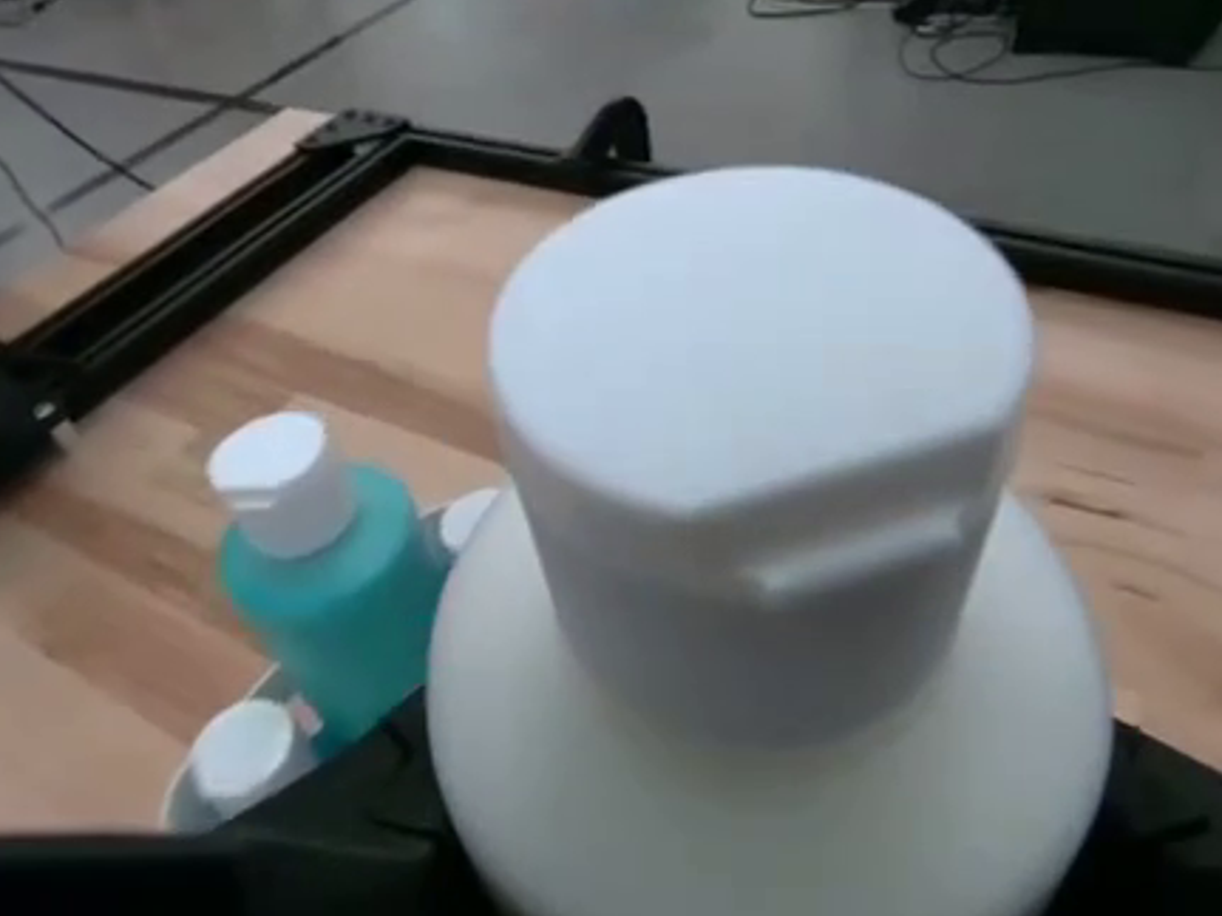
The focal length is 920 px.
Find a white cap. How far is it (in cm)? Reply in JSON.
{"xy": [764, 324], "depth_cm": 4.2}
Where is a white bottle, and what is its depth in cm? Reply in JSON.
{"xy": [769, 713], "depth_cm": 4.7}
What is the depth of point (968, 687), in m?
0.056
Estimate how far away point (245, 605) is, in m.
0.214
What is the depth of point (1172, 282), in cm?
44.9
